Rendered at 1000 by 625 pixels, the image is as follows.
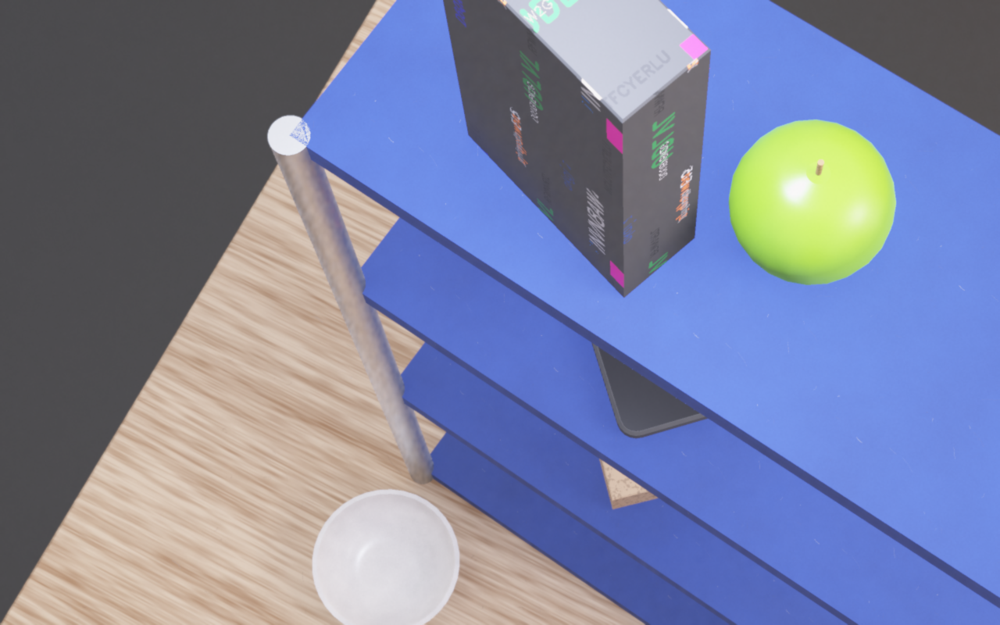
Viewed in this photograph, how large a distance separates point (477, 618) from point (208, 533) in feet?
0.649

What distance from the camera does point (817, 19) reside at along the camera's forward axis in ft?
7.288

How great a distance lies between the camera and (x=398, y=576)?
1.355 m

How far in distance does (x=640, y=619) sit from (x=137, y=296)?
0.990 metres

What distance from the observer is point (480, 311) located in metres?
1.007

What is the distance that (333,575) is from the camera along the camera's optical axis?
134.9cm

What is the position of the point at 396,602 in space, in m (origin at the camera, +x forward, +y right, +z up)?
(1.349, -0.071, -0.198)

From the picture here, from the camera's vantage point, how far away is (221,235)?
85.87 inches

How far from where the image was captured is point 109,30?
7.455ft

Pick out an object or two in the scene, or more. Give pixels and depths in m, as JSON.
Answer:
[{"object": "bowl", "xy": [386, 560], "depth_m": 1.359}]

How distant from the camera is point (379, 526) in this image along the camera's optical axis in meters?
1.364

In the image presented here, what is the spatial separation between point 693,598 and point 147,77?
1289 millimetres

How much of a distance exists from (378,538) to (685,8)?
613 mm

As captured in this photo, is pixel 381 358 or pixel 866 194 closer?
pixel 866 194

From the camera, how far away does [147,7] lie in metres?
2.279

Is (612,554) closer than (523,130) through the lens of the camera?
No

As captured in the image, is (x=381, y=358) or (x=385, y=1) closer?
(x=381, y=358)

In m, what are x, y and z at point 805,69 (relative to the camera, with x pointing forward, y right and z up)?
(0.835, 0.129, 0.102)
